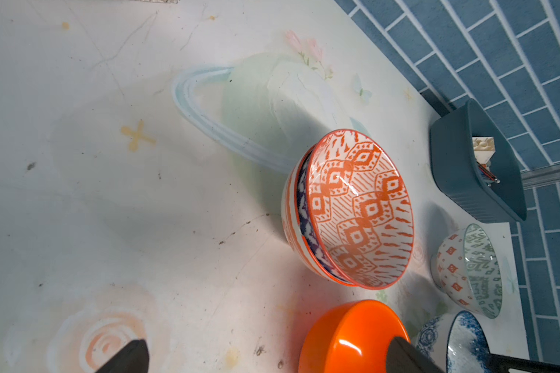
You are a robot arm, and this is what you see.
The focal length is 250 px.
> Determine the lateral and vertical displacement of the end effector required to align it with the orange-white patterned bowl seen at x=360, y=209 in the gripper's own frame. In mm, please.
The in-plane displacement from the gripper axis to the orange-white patterned bowl seen at x=360, y=209 amounts to 92 millimeters to the right and 28 millimeters down.
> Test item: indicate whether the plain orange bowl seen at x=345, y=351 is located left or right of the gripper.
Right, I think.
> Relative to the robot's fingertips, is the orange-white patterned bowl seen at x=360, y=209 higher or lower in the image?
The orange-white patterned bowl seen at x=360, y=209 is higher in the image.
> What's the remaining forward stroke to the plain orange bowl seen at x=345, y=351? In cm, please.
8.8 centimeters along the approach axis.
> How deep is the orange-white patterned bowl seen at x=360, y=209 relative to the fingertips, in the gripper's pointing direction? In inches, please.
The orange-white patterned bowl seen at x=360, y=209 is 5.9 inches ahead.
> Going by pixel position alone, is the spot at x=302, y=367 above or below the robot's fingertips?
The spot at x=302, y=367 appears below the robot's fingertips in the photo.
